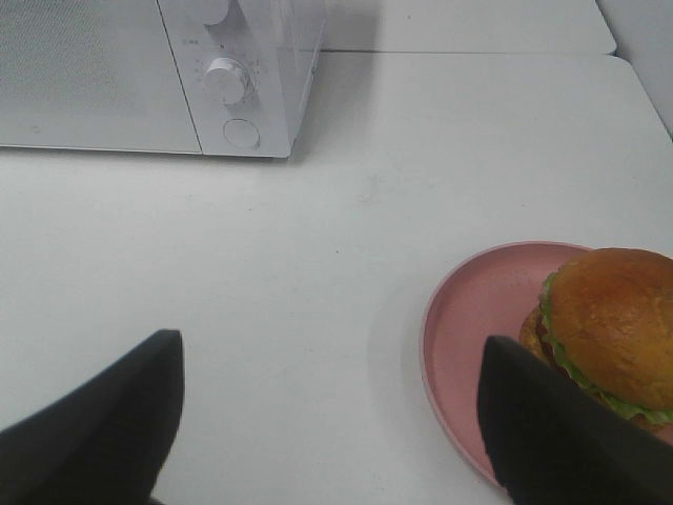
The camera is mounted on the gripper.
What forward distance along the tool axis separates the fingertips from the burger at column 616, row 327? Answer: Around 148 millimeters.
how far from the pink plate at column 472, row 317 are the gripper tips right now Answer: Around 301 millimeters.
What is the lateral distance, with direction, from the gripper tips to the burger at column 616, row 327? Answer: Right 156 millimeters.
